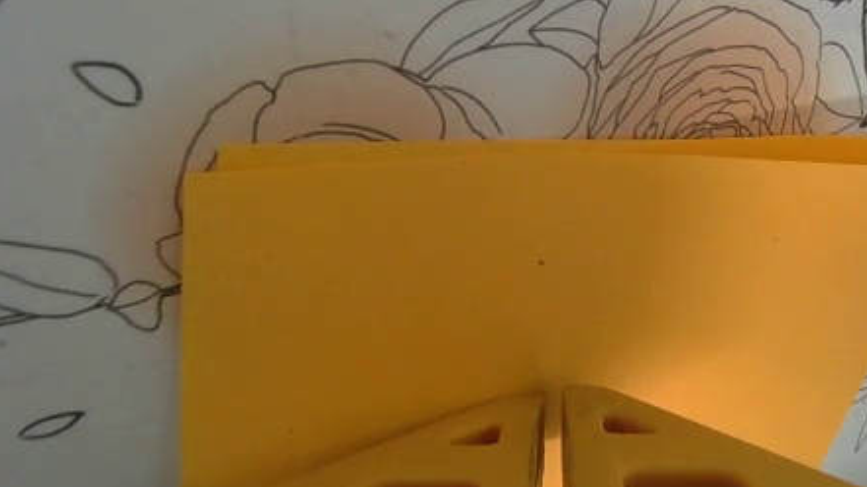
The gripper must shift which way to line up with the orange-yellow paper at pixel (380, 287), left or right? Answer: That's left.
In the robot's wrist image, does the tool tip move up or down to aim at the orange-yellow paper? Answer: Needs to go up.
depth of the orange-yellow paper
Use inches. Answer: Approximately 2.8 inches.
